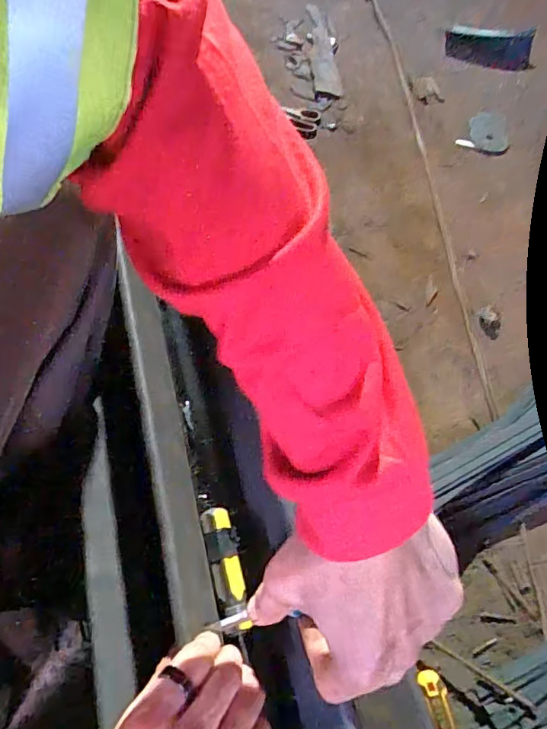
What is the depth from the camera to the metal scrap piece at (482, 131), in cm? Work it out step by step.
Opposite edges: (455, 141), (508, 141)
True size across the view: about 11.3 cm
Size in the image = 508 - 455 = 53 px
Focal length: about 480 px
Distance from the camera = focal length * true size / size in the image = 480 * 11.3 / 53 = 102.3 cm
